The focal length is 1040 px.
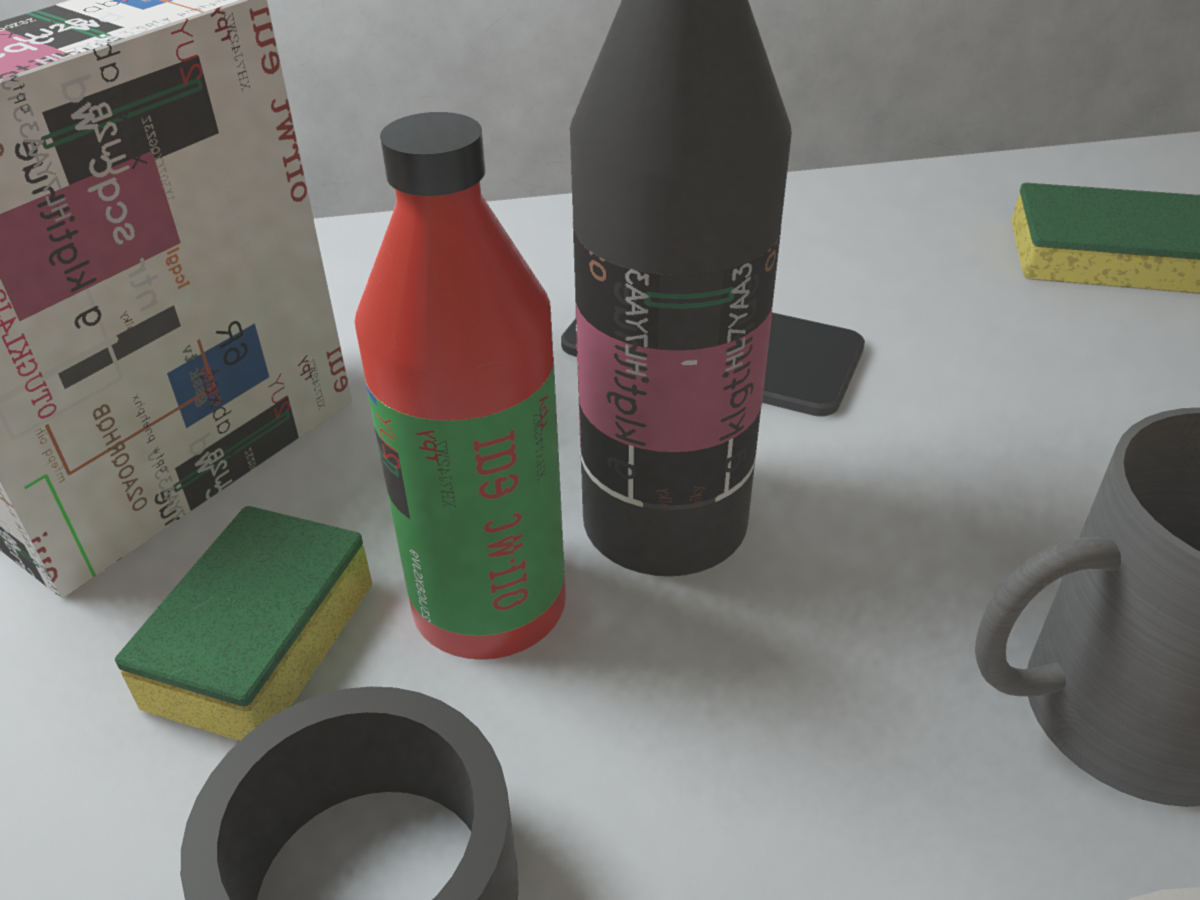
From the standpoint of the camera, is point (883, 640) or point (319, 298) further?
point (319, 298)

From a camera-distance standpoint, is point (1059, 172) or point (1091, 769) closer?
point (1091, 769)

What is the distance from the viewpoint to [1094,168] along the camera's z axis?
0.742 meters

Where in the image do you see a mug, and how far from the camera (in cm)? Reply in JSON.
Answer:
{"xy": [1119, 622], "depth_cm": 33.6}

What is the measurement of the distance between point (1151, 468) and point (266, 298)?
1.211ft

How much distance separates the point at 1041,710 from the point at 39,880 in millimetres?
358

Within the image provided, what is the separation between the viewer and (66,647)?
424 millimetres

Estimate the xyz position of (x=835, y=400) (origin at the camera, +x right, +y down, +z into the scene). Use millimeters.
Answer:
(120, -25, 529)

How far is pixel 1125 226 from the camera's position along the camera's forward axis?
0.619 meters

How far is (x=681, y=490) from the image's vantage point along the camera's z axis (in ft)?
1.368

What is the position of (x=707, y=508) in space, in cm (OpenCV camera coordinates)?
(4.4, 2.4, 42.7)

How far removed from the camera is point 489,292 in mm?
322

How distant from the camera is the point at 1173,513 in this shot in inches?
15.09

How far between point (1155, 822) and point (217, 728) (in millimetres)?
336

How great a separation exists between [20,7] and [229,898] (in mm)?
814

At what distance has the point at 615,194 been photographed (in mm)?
341

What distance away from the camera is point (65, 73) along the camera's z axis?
1.183 ft
